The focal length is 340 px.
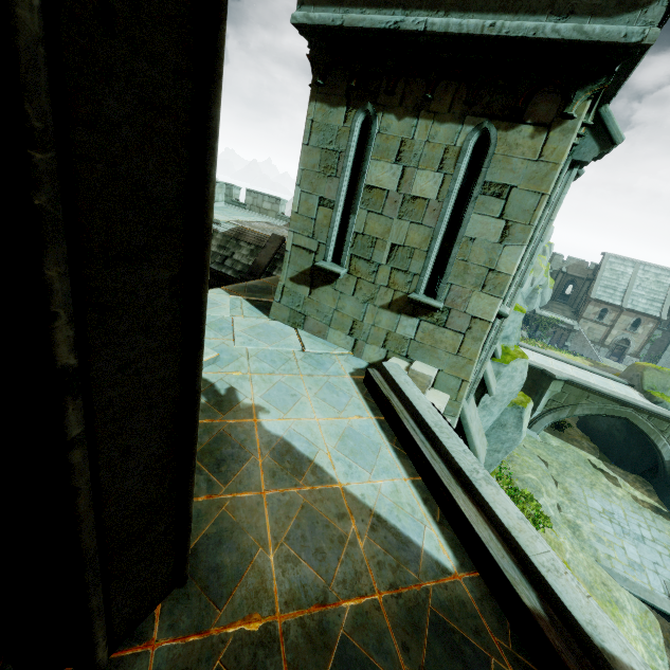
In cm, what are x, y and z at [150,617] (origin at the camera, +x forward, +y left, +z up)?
(203, 109, -167)

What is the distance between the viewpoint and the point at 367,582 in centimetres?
247

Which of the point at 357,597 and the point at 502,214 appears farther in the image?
the point at 502,214

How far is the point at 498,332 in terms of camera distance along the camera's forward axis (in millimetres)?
6124

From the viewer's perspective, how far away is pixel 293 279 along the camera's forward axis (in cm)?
591

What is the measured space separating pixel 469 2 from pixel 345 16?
4.83 feet

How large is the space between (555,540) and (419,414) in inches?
659

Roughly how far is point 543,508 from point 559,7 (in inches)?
815

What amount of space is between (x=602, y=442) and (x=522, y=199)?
1110 inches

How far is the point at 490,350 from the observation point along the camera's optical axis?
630 cm

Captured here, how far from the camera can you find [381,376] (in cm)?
476

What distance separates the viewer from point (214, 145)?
1.17 meters

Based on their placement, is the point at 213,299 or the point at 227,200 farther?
the point at 227,200

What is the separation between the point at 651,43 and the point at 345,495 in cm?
498

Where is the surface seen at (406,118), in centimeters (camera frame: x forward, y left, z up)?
(440, -94, 284)

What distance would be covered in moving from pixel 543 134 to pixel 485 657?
4.84 m

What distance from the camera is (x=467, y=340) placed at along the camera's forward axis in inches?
190

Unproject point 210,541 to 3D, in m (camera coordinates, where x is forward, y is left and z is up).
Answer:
(2.49, 0.92, -1.51)

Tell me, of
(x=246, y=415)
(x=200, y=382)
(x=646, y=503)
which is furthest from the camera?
(x=646, y=503)

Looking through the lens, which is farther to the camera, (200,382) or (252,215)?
(252,215)

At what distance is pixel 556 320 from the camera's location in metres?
47.3

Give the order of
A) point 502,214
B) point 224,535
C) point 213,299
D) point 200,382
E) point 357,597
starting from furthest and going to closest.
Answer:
1. point 213,299
2. point 502,214
3. point 224,535
4. point 357,597
5. point 200,382

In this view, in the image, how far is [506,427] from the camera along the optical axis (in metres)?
14.9
